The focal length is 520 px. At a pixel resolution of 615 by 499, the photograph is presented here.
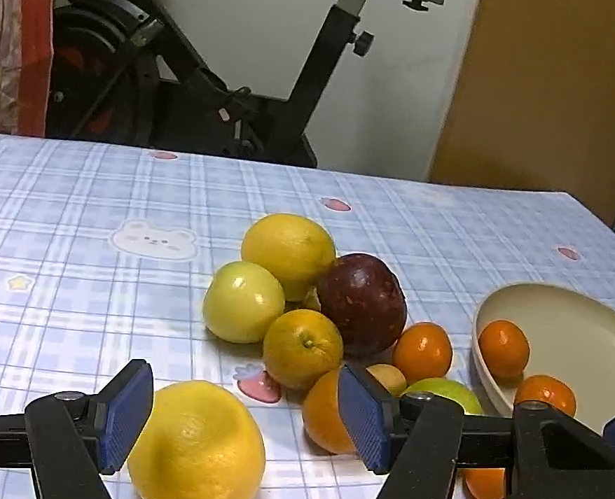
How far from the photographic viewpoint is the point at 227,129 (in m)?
1.150

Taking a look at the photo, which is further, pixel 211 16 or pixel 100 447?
pixel 211 16

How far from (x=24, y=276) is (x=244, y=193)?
0.222 m

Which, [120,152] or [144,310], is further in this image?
[120,152]

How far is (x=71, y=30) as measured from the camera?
3.590 ft

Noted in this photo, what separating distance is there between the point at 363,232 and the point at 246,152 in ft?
2.498

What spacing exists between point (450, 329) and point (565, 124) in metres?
0.484

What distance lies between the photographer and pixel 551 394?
0.878 feet

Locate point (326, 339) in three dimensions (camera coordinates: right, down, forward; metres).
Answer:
(0.010, 0.046, 0.264)

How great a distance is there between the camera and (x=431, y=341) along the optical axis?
0.962ft

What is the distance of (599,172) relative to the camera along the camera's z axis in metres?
0.700

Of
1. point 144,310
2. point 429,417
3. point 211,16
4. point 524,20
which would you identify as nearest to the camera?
point 429,417

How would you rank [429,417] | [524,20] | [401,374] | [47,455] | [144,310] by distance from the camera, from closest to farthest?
1. [47,455]
2. [429,417]
3. [401,374]
4. [144,310]
5. [524,20]

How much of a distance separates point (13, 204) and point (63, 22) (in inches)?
37.44

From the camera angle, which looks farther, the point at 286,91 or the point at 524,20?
the point at 286,91

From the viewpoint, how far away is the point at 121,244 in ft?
1.179

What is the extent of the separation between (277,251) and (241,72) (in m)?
1.181

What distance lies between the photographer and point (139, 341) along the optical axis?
0.284m

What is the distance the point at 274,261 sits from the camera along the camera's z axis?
1.044ft

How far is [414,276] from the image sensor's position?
1.357ft

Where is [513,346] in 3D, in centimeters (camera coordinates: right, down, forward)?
(12.9, 6.0, 30.5)

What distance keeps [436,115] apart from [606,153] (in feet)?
2.304

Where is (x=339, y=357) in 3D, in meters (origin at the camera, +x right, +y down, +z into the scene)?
(0.017, 0.056, 0.268)
